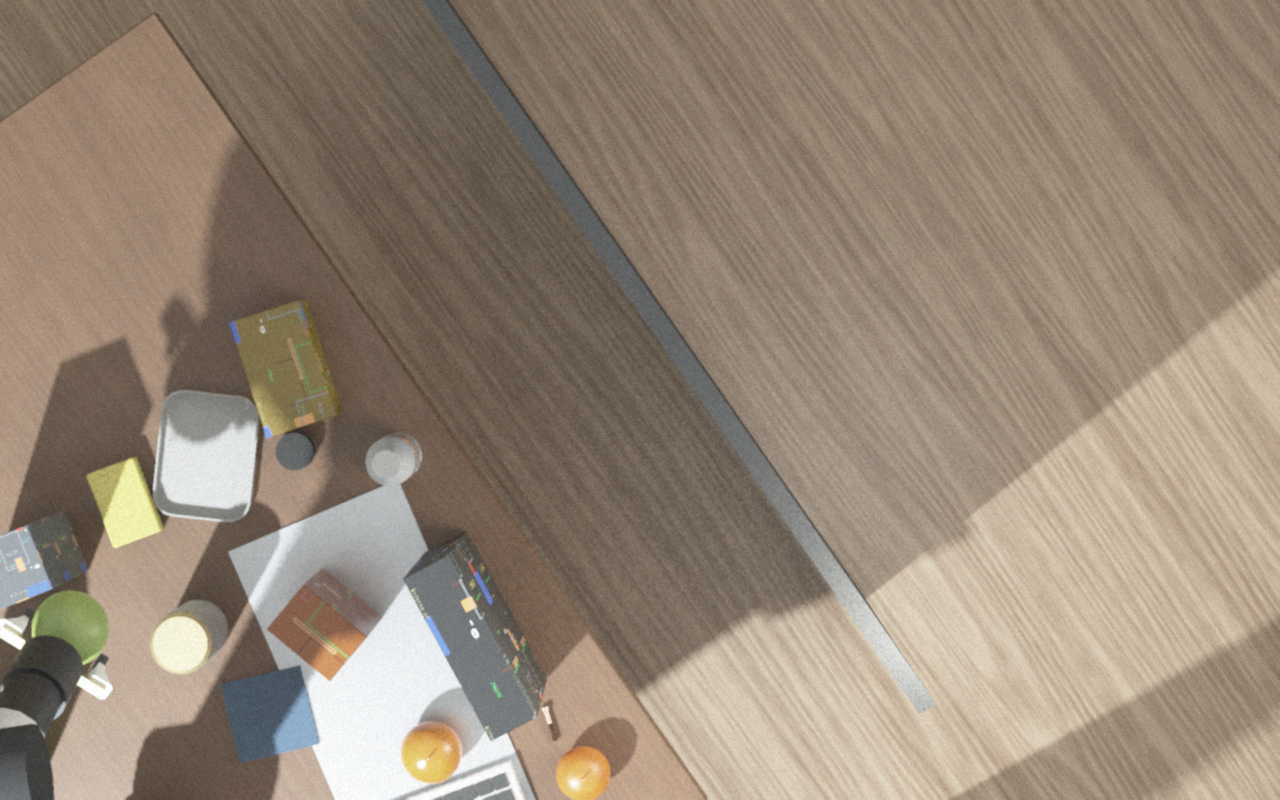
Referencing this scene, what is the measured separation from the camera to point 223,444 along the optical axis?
298.4 centimetres

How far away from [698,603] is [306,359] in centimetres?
91.6

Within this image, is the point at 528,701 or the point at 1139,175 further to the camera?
the point at 1139,175

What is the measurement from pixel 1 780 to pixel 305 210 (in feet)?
4.284

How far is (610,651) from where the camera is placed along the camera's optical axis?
3.659 meters

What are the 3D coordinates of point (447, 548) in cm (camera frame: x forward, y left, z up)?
(283.6, 20.3, -15.6)

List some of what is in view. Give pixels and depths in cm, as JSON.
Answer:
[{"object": "tray", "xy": [206, 456], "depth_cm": 298.4}, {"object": "box", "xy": [324, 623], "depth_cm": 282.8}]

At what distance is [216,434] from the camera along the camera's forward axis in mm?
2983

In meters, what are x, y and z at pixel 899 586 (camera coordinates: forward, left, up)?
(3.653, -0.352, -0.253)

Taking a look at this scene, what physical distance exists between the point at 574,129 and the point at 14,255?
35.80 inches

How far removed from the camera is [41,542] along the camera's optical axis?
283.9cm

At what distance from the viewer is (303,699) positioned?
2993 millimetres

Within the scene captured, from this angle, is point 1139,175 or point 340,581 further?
point 1139,175

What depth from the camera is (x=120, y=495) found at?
2.963 m

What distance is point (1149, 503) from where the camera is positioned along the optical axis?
143.56 inches

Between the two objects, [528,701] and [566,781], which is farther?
[566,781]

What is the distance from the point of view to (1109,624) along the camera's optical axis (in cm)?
365.4

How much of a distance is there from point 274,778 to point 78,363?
51.0 centimetres
